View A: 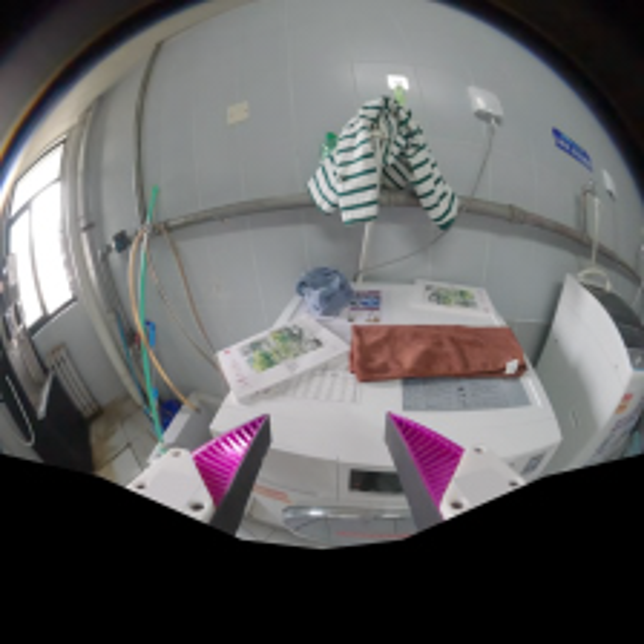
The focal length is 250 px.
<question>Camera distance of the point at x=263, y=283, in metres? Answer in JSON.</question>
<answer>{"answer_m": 0.912}</answer>
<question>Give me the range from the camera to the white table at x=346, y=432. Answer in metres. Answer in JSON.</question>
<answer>{"answer_m": 0.332}</answer>
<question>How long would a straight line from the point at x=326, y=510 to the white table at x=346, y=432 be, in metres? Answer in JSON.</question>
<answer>{"answer_m": 0.185}</answer>
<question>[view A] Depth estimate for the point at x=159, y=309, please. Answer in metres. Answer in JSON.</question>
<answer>{"answer_m": 1.115}</answer>
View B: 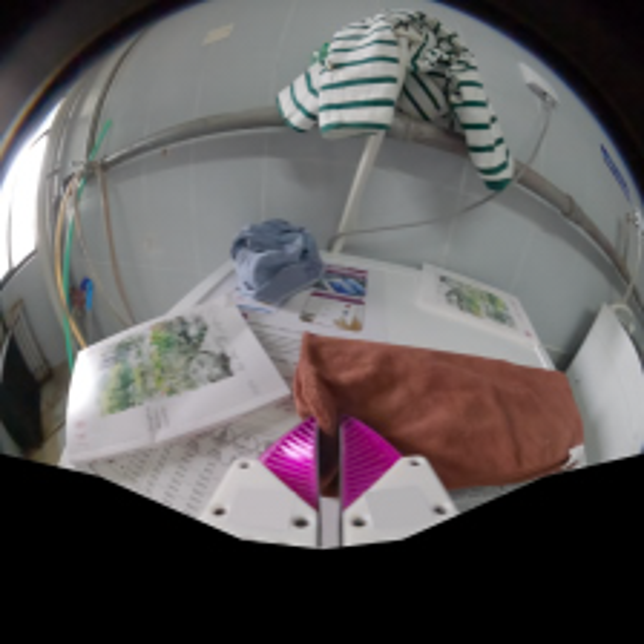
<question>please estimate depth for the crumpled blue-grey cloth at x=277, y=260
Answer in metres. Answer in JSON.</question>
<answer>{"answer_m": 0.352}</answer>
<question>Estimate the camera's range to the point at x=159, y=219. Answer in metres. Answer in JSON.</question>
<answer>{"answer_m": 0.559}</answer>
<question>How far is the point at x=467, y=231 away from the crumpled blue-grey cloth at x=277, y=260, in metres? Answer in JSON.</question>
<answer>{"answer_m": 0.382}</answer>
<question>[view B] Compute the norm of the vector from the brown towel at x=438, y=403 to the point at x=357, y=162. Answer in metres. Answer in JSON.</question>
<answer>{"answer_m": 0.433}</answer>
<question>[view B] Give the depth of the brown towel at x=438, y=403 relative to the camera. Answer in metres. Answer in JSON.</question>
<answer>{"answer_m": 0.197}</answer>
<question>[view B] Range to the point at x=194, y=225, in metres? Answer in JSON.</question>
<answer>{"answer_m": 0.554}</answer>
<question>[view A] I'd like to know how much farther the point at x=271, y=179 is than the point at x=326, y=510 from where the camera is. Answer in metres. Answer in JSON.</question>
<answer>{"answer_m": 0.360}</answer>
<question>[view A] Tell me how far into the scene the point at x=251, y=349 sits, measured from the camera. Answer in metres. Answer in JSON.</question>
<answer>{"answer_m": 0.509}</answer>
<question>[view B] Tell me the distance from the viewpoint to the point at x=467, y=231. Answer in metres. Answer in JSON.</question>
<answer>{"answer_m": 0.430}</answer>
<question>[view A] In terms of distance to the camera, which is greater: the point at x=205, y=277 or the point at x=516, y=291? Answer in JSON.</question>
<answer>{"answer": "point at x=205, y=277"}</answer>
